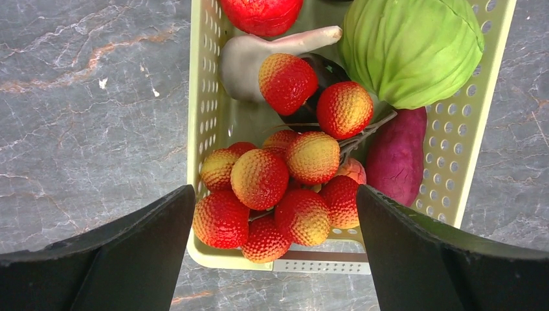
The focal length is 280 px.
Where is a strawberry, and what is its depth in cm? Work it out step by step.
Position in the image: (259, 177)
Edge pixels: (240, 201), (279, 155)
Size in pixels = √((279 - 240)² + (201 - 155)²) = 60 px
Actual size ≈ 3.8 cm
Depth = focal length × actual size / size in pixels = 280 × 3.8 / 60 = 17.7 cm
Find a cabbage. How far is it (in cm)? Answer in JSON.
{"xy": [411, 49], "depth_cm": 17.1}
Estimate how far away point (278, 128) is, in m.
0.271
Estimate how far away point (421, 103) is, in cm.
20.0
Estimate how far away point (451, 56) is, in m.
0.170
